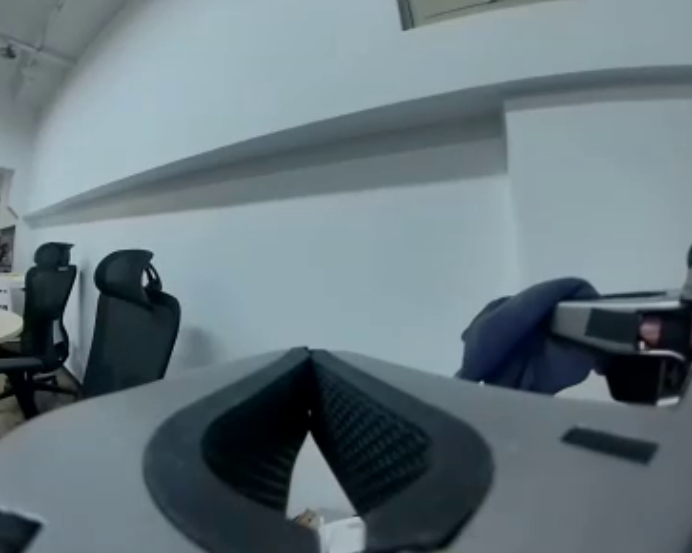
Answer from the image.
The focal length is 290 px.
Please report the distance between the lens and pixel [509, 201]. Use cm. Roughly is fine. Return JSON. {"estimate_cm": 62}
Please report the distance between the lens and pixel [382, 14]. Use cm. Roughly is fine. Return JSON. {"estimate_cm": 53}
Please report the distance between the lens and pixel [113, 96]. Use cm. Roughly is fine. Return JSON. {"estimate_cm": 113}
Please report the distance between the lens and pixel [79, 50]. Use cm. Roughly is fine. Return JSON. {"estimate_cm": 151}
